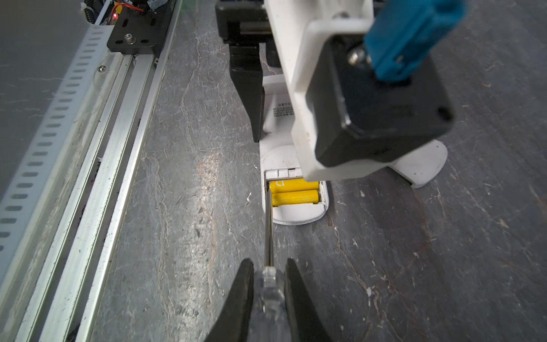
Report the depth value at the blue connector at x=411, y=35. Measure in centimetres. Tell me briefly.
Around 4.0 cm.
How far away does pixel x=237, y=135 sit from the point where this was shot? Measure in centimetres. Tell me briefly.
Somewhere near 20.3 cm.
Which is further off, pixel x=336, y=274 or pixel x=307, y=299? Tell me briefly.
Probably pixel x=336, y=274.
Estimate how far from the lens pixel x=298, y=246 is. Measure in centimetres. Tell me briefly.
That's 16.2 cm.
